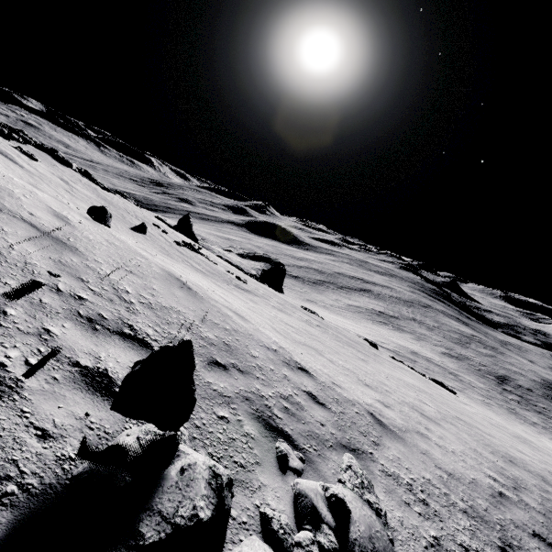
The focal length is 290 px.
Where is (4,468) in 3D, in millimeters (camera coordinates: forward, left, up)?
(1821, 1701, -1206)

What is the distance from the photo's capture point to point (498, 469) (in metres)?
8.91

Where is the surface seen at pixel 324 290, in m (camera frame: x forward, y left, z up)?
(71.14, -11.72, -3.59)

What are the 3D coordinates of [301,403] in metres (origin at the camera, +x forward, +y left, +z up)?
(5.41, -0.47, -2.38)

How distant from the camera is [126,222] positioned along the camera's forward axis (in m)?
13.4

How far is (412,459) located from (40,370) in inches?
278

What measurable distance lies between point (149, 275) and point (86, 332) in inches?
112

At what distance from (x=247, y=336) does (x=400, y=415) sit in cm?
574

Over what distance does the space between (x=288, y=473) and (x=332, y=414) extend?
99.0 inches

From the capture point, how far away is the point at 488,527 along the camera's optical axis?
5.55 meters

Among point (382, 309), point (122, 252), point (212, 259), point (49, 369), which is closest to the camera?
point (49, 369)

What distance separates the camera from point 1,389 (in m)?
2.20

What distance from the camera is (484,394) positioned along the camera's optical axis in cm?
3161

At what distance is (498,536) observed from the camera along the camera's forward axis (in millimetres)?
5454

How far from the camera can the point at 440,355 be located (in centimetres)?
4463

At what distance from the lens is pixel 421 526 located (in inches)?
168

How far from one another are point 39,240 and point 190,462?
3.93 meters

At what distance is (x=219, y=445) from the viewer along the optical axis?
330 centimetres

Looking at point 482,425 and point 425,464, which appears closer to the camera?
point 425,464

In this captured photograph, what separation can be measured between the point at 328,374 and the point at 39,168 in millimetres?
13865

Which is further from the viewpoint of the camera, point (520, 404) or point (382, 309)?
point (382, 309)

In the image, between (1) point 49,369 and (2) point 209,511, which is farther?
(1) point 49,369

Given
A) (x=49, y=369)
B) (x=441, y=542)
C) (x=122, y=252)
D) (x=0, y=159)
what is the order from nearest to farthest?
(x=49, y=369) → (x=441, y=542) → (x=122, y=252) → (x=0, y=159)
